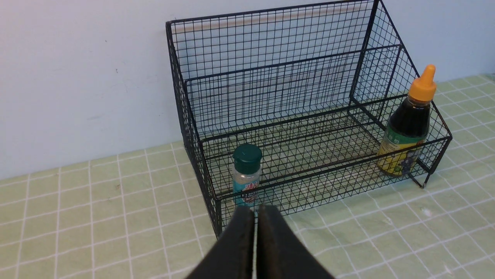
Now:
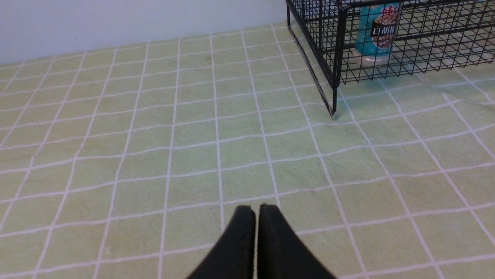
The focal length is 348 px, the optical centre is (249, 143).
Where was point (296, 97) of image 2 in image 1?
[193, 229]
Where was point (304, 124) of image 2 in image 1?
[200, 260]
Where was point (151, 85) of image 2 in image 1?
[67, 222]
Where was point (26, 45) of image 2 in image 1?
out of view
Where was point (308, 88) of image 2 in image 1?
[203, 217]
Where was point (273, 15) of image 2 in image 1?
[172, 137]
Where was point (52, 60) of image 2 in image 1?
out of view
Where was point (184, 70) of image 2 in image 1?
[97, 202]
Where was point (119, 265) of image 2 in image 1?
out of view
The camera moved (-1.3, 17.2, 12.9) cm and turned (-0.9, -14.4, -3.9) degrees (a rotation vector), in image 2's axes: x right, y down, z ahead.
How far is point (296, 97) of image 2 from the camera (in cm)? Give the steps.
Match in image 1: (193, 229)
Lens distortion: small
Corrected for the turn = (193, 229) rotated by (0.9, 14.4, 3.9) degrees = (276, 221)
Parallax in y = 221 - 97 = 124 px
Pixels from centre = 221 - 143 = 78 px
Depth = (focal length × move down - pixels from centre × move ahead) / parallax = (348 × 17.2 - 78 × 12.9) / 124 = (5985.6 - 1006.2) / 124 = 4979.4 / 124 = 40.2 cm
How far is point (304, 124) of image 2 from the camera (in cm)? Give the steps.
Match in image 1: (200, 260)
Lens distortion: small
Corrected for the turn = (200, 260) rotated by (0.9, 14.4, 3.9) degrees = (280, 253)
Parallax in y = 253 - 124 = 129 px
Pixels from centre = 253 - 143 = 110 px
Depth = (focal length × move down - pixels from centre × move ahead) / parallax = (348 × 17.2 - 110 × 12.9) / 129 = (5985.6 - 1419) / 129 = 4566.6 / 129 = 35.4 cm
